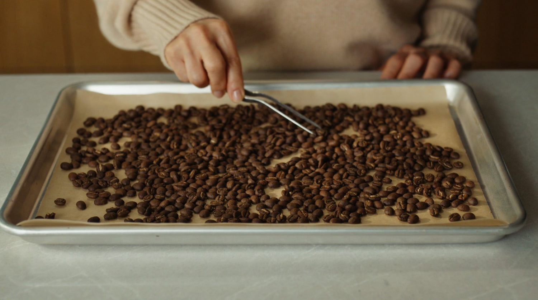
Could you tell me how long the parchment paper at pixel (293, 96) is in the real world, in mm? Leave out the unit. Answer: 380
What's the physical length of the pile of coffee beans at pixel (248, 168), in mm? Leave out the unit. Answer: 342
